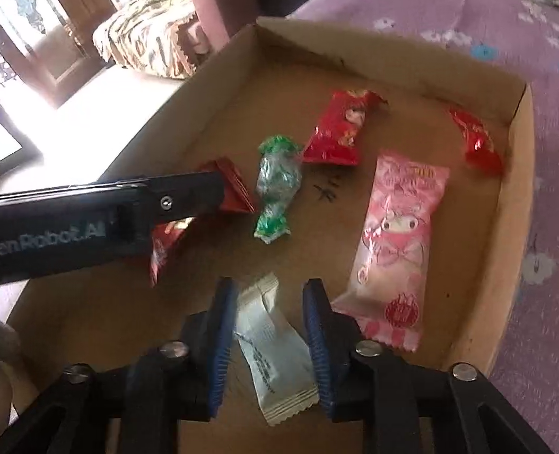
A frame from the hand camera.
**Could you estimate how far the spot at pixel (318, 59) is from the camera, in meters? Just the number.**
0.215

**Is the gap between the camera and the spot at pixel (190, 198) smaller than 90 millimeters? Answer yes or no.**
No

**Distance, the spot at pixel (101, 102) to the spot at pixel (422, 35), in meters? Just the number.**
2.309

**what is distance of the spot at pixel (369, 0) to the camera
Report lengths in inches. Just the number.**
10.6

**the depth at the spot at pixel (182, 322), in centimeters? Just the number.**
15.3

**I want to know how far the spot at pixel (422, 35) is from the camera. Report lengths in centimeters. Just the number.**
22.4

